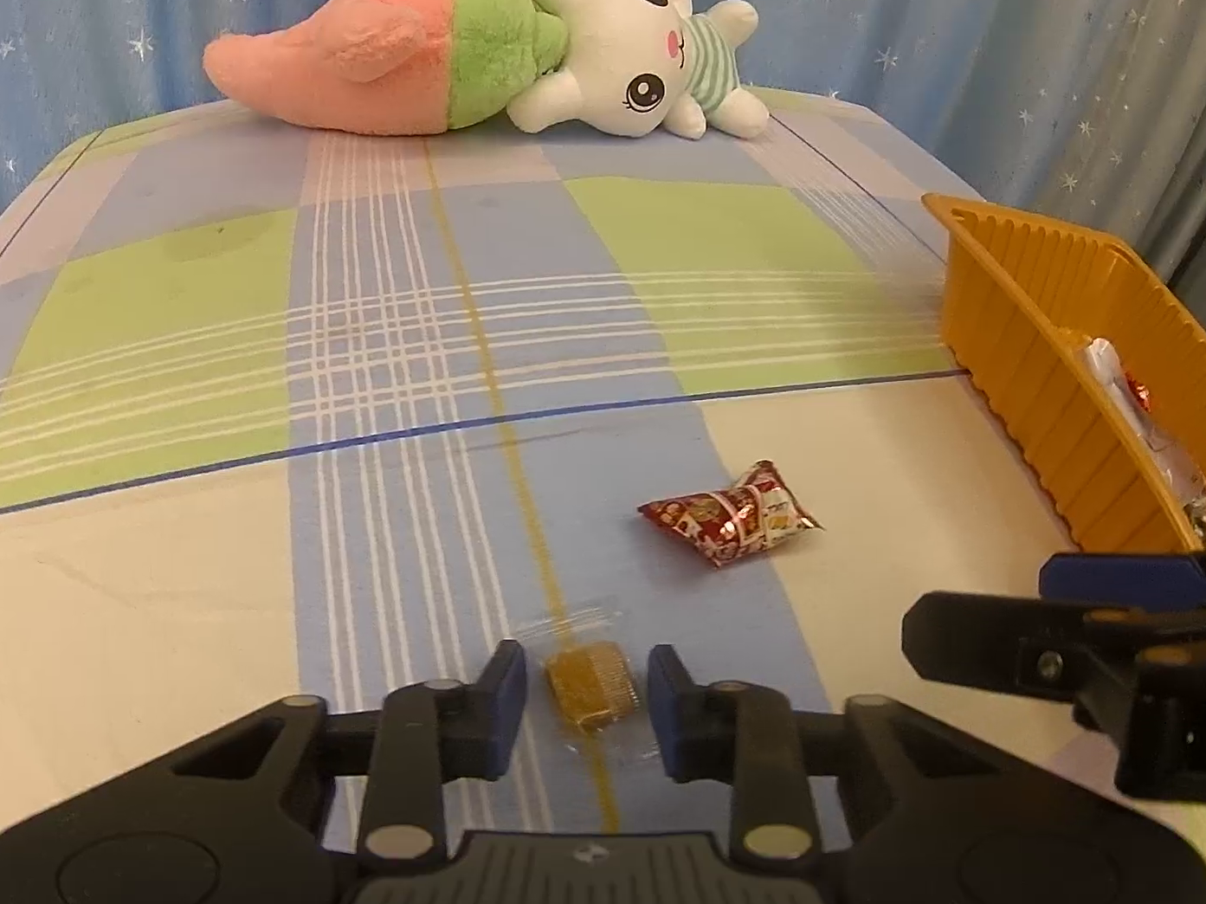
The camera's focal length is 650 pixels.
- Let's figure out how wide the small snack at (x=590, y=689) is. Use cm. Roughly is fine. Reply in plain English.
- The real-world width of the small snack at (x=590, y=689) is close to 2 cm.
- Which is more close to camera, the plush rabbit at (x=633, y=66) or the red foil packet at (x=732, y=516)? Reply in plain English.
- The nearer to the camera, of the plush rabbit at (x=633, y=66) and the red foil packet at (x=732, y=516), is the red foil packet.
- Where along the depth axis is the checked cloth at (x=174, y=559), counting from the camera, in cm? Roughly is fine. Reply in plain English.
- The estimated depth of the checked cloth at (x=174, y=559) from the camera is 17 cm.
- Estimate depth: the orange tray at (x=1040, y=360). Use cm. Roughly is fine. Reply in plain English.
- The orange tray at (x=1040, y=360) lies at roughly 21 cm from the camera.
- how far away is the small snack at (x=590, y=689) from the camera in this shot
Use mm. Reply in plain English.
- Along the camera's viewing axis, the small snack at (x=590, y=689) is 163 mm out.
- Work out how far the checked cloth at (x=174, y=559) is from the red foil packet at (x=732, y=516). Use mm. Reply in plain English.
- Between the checked cloth at (x=174, y=559) and the red foil packet at (x=732, y=516), the distance is 177 mm.
